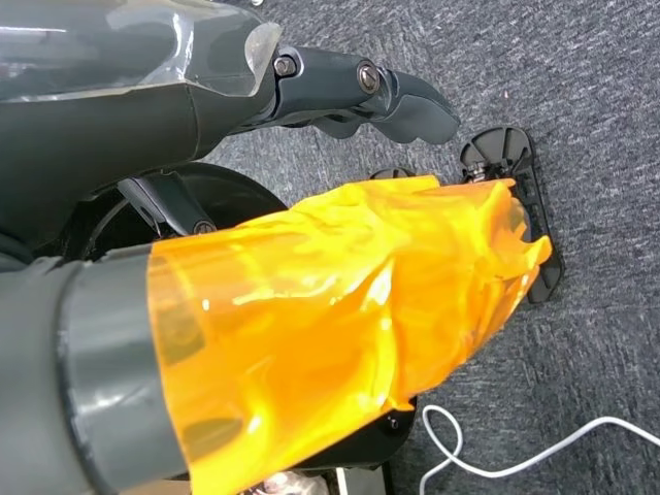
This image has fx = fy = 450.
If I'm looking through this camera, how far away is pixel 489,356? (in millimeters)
582 mm
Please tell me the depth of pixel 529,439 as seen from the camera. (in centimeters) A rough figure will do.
56 cm
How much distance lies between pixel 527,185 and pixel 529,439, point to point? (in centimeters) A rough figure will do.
32 cm
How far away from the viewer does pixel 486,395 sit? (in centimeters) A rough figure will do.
59 cm
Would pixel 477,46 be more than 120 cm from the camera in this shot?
no
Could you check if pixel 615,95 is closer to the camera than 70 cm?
yes
